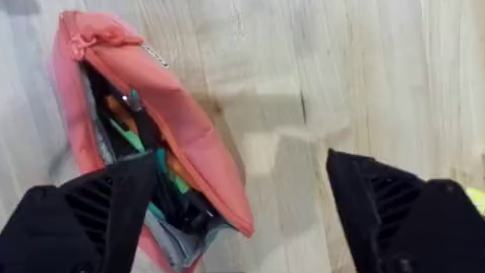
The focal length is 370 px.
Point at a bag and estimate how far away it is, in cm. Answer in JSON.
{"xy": [134, 115], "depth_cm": 27.5}
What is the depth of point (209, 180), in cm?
29.1
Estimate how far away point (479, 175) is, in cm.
41.4
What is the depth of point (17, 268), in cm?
13.1
